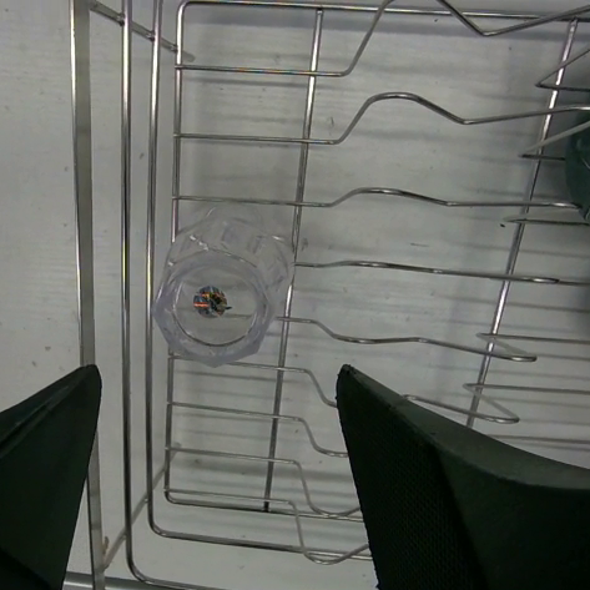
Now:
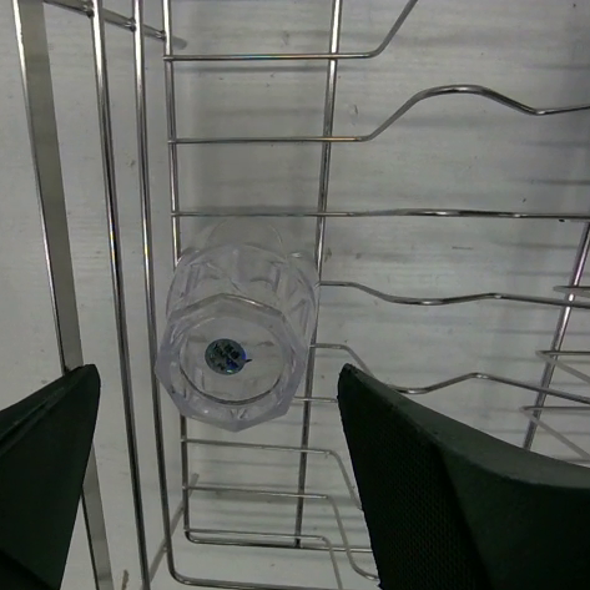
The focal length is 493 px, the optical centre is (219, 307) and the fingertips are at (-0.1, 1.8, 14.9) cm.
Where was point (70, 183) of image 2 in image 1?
[94, 172]
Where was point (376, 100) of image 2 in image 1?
[349, 114]
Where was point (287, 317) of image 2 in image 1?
[263, 273]
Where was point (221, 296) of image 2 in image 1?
[211, 251]
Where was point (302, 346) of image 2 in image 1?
[274, 299]
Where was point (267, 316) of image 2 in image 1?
[247, 270]
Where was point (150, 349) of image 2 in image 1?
[147, 320]
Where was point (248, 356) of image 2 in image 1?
[229, 303]
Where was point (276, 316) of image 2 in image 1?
[254, 271]
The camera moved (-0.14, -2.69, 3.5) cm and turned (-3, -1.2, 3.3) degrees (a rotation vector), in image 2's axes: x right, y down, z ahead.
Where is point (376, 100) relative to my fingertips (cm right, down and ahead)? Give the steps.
Same point in image 1: (349, 114)
Lens distortion: small
With the camera's turn undone = (349, 114) rotated by (3, 1.2, -3.3) degrees = (351, 75)
Shift in x = 351 − 376 = -25 px
Pixels from centre = 351 − 219 = 132 px
Depth = (focal length × move right − pixels from centre × move ahead) / shift = (493 × (-0.14) − 132 × 3.5) / (-25) = (-69.02 − 462) / (-25) = -531.02 / (-25) = 21.2 cm
Right of the camera = (x − centre x) × depth / focal length = (376 − 219) × 21.2 / 493 = 6.8 cm
Down from the camera = (y − centre y) × depth / focal length = (100 − 307) × 21.2 / 493 = -8.9 cm
From the fingertips = (right, down, depth) − fingertips = (6.8, -8.9, 21.2) − (-0.1, 1.8, 14.9) = (6.9, -10.7, 6.3) cm
Between the fingers? no
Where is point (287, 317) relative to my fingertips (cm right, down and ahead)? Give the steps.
Same point in image 1: (263, 273)
Lens distortion: small
With the camera's turn undone = (263, 273) rotated by (3, 1.2, -3.3) degrees = (271, 244)
Shift in y = 244 − 317 = -73 px
Pixels from centre = 244 − 307 = -63 px
Depth = (focal length × move down − pixels from centre × move ahead) / shift = (493 × (-2.69) − (-63) × 3.5) / (-73) = (-1326.17 − (-220.5)) / (-73) = -1105.67 / (-73) = 15.1 cm
Right of the camera = (x − centre x) × depth / focal length = (287 − 219) × 15.1 / 493 = 2.1 cm
Down from the camera = (y − centre y) × depth / focal length = (317 − 307) × 15.1 / 493 = 0.3 cm
From the fingertips = (right, down, depth) − fingertips = (2.1, 0.3, 15.1) − (-0.1, 1.8, 14.9) = (2.2, -1.5, 0.2) cm
Between the fingers? maybe
